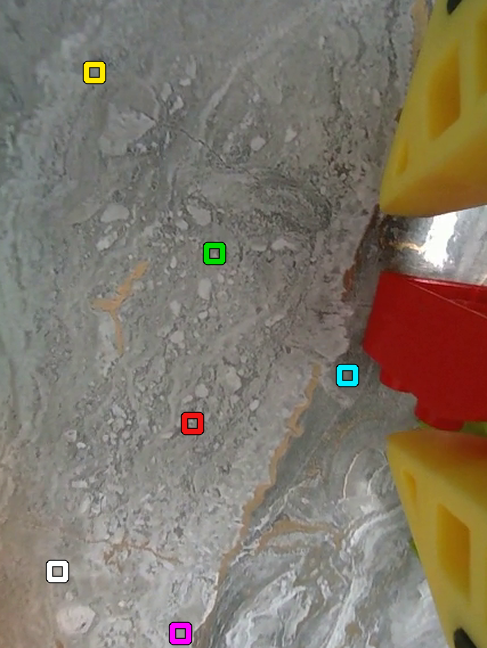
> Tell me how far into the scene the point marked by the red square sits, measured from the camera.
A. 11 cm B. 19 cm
A. 11 cm
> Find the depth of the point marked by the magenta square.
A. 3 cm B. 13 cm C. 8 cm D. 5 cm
B. 13 cm
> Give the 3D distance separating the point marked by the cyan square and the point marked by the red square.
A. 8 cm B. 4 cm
B. 4 cm
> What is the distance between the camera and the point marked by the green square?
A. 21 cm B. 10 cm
B. 10 cm
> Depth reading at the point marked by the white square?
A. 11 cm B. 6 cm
A. 11 cm
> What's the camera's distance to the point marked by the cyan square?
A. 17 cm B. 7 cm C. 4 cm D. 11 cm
D. 11 cm
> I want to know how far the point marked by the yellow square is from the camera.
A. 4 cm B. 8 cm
B. 8 cm
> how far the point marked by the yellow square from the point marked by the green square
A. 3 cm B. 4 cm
B. 4 cm
